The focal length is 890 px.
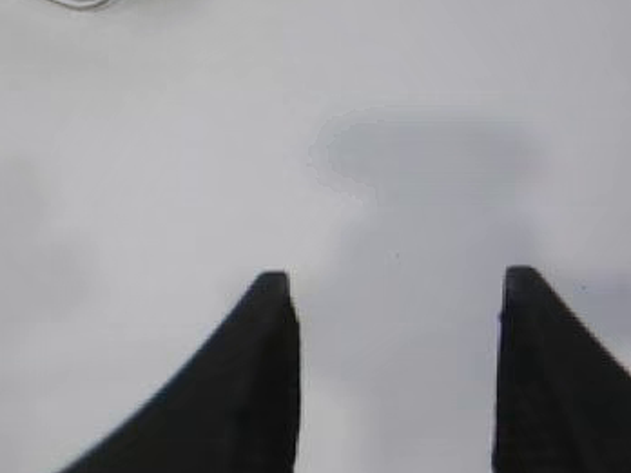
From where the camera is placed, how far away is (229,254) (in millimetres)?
381

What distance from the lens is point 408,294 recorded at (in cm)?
37.6

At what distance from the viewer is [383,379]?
0.358 meters

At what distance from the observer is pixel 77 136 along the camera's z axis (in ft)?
1.328

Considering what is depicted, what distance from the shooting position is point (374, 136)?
0.416 meters

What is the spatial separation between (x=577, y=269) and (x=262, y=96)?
16.6 cm

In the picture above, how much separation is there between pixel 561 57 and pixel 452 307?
6.25 inches

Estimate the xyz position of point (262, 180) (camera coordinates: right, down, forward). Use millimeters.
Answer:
(-24, -25, 401)

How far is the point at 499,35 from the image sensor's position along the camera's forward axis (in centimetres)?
45.1

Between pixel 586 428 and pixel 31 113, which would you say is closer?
pixel 586 428

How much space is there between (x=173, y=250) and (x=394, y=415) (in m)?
0.113

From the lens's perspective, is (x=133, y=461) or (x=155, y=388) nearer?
(x=133, y=461)

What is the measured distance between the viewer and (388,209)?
397 mm

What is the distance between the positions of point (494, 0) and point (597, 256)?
0.514 feet

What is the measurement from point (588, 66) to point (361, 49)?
0.118 meters

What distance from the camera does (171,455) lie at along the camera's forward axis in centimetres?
8.0

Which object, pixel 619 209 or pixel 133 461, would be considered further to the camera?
pixel 619 209

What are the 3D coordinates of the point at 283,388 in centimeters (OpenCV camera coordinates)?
(-0.3, 1.7, 10.3)

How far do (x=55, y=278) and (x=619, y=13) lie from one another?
31.5 centimetres

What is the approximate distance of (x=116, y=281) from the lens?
372 millimetres

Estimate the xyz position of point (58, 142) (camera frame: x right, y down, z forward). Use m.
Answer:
(-0.112, -0.042, 0.403)
